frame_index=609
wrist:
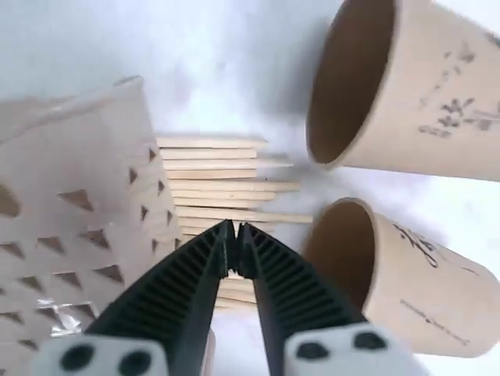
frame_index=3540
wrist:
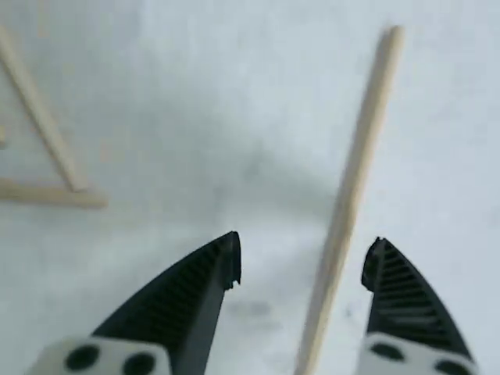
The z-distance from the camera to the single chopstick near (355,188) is 0.160 metres.
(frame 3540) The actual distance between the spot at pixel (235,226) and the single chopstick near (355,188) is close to 0.057 metres.
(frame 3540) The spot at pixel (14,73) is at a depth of 0.130 metres.
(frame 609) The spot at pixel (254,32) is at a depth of 0.171 metres.
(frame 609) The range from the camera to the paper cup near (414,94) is 0.110 metres.
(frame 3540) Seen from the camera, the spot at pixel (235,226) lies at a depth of 0.157 metres.
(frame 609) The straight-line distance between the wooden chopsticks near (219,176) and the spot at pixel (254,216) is 0.032 metres.
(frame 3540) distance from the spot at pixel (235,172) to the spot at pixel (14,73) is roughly 0.090 metres
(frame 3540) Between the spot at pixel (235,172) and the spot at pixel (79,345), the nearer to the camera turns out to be the spot at pixel (79,345).
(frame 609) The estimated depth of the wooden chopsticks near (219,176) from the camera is 0.199 metres.
